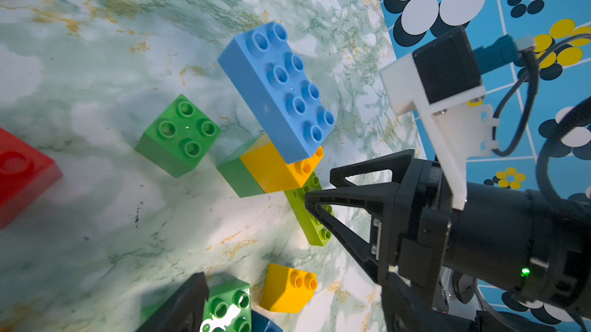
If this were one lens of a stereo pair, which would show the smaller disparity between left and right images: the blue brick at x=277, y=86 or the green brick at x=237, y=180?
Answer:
the green brick
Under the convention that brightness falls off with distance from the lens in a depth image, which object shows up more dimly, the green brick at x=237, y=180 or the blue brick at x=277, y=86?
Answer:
the green brick
